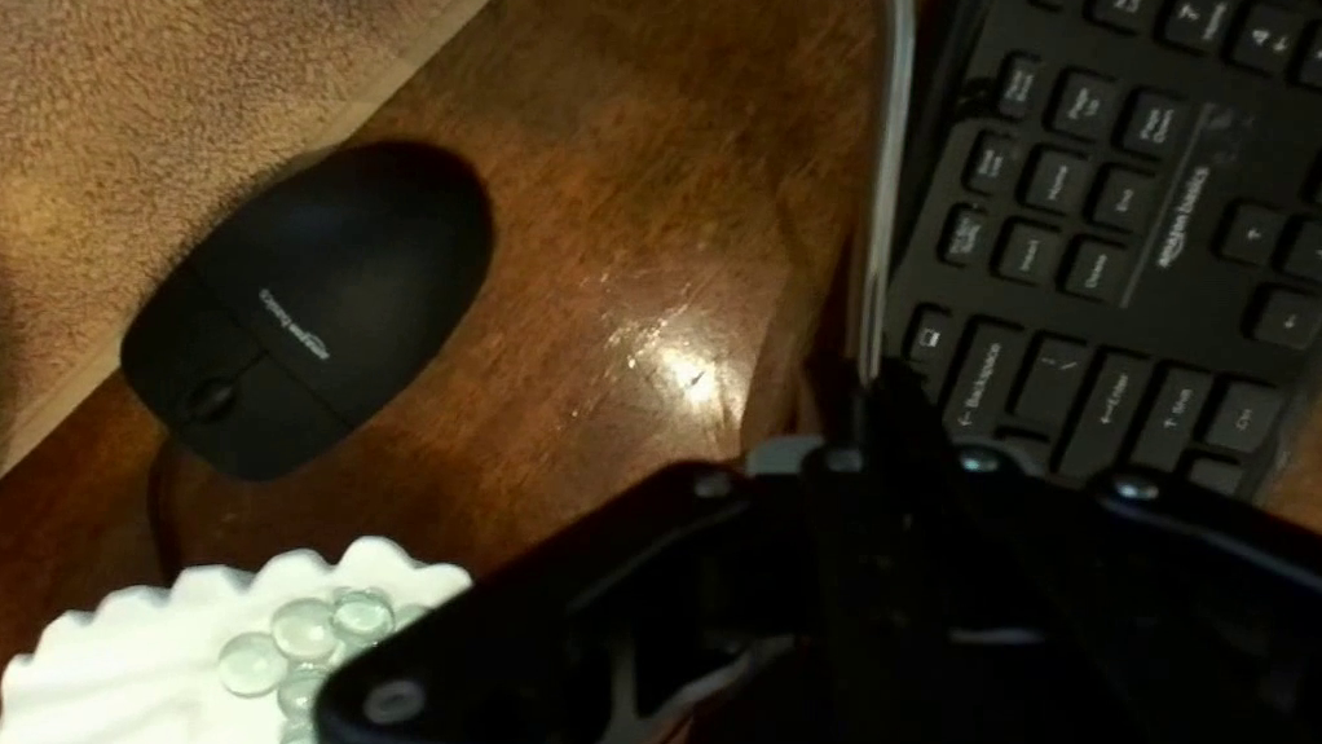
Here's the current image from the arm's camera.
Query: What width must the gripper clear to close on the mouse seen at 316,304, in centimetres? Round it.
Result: 6 centimetres
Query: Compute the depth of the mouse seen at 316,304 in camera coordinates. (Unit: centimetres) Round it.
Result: 24 centimetres
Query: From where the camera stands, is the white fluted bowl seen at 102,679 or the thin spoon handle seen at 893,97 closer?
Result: the thin spoon handle
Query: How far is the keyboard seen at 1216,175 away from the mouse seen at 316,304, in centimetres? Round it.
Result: 23 centimetres
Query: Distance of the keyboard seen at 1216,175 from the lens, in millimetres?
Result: 243 millimetres
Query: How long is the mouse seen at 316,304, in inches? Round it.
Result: 4 inches
